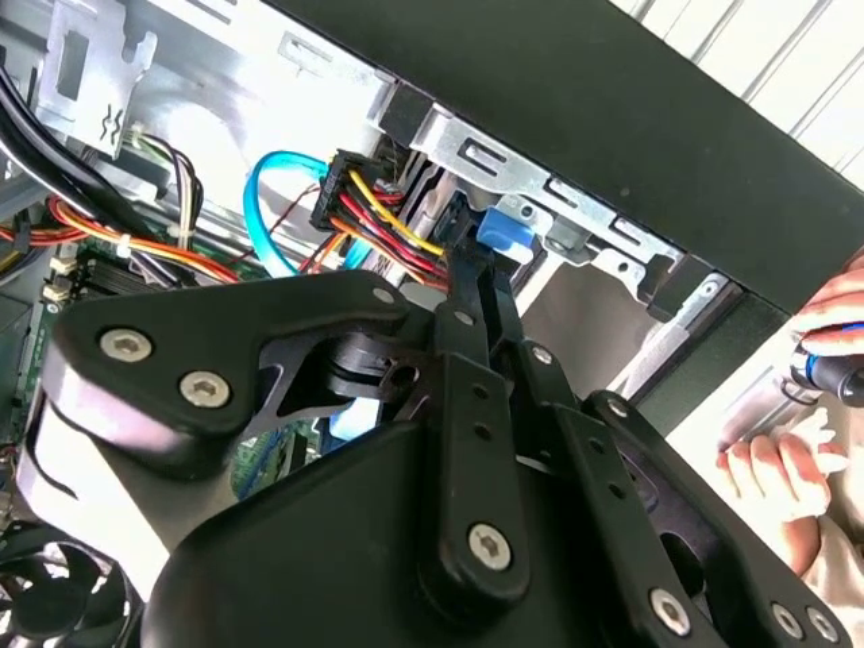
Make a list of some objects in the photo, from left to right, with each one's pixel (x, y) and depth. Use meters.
black cooling fan: [57, 593]; 0.326 m
orange wire: [60, 209]; 0.215 m
black cable: [119, 213]; 0.214 m
black cable: [158, 273]; 0.241 m
blue plastic connector: [497, 230]; 0.152 m

